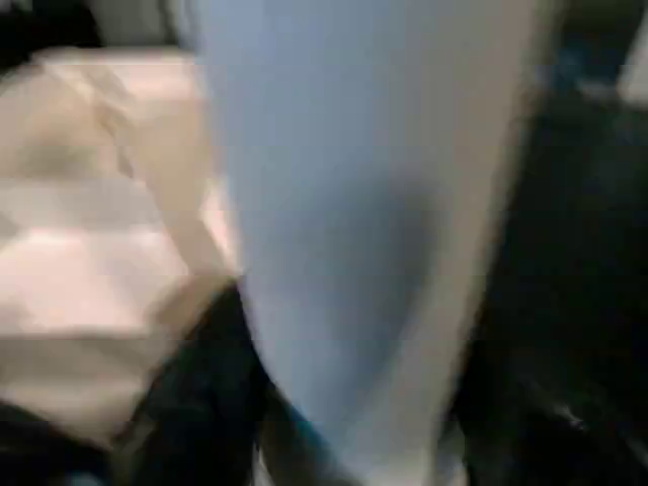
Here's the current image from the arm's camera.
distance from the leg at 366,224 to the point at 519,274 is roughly 18.6 centimetres
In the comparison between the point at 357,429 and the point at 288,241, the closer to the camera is the point at 288,241.
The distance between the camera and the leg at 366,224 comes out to 4.9 centimetres.
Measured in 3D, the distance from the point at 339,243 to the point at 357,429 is 4.4 centimetres.
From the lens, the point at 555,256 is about 21.9 centimetres away.
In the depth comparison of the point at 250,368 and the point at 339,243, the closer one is the point at 339,243.
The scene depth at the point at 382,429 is 7.7 centimetres.
